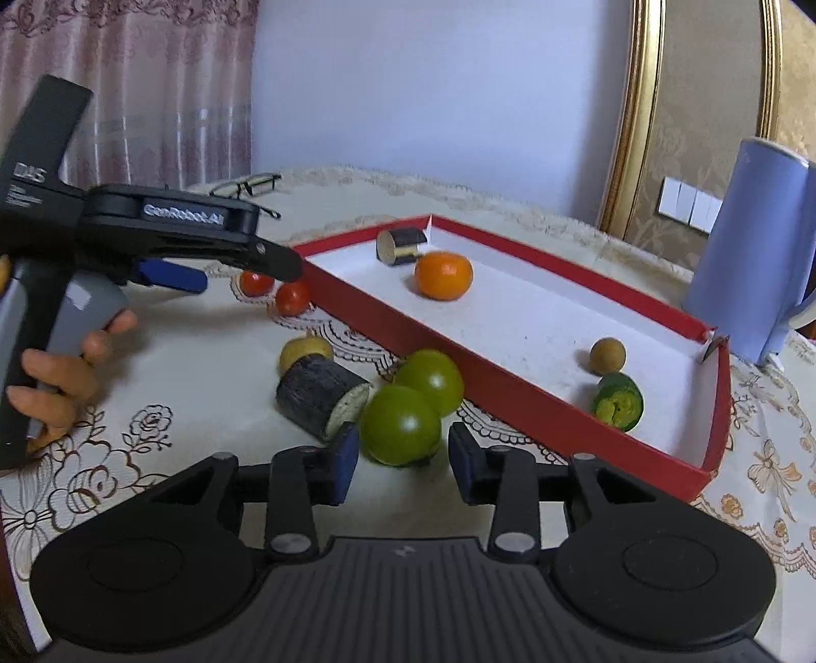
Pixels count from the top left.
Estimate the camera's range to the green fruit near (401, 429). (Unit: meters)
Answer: 0.149 meters.
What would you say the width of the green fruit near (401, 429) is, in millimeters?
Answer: 34 millimeters.
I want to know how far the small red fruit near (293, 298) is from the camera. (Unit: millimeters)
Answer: 256 millimeters.
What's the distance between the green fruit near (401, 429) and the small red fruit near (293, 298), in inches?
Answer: 5.7 inches.
